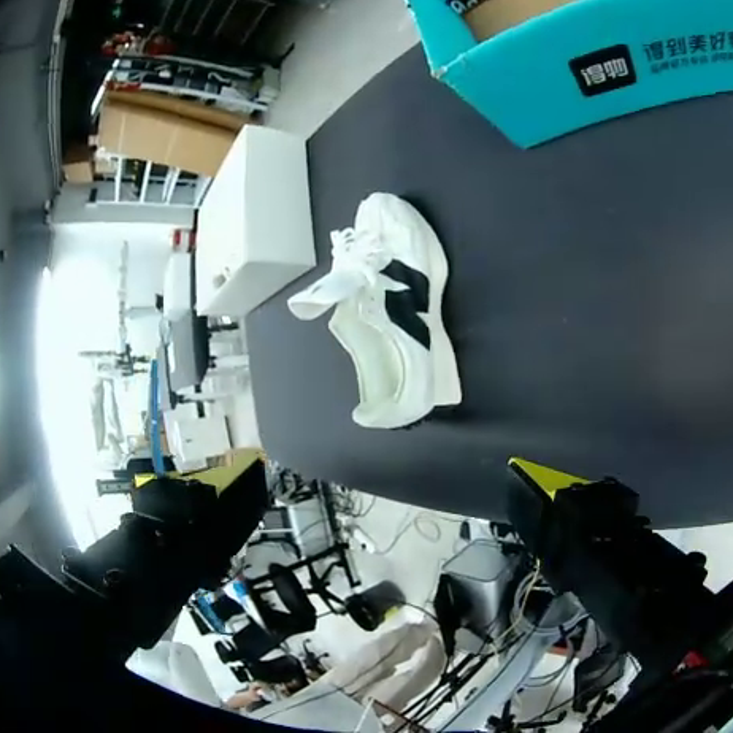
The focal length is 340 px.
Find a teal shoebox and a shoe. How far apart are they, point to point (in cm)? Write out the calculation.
Teal shoebox: pixel (538, 78), depth ~ 18.6 cm
Shoe: pixel (383, 284), depth ~ 35.3 cm
Difference in the image plane ~ 19.7 cm
Depth difference = 35.3 - 18.6 = 16.7 cm
Distance = sqrt(difference in the image plane**2 + depth difference**2) = sqrt(19.7**2 + 16.7**2) = 25.8 cm
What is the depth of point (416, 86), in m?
0.394
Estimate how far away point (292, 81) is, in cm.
233.9
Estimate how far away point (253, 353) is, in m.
0.844
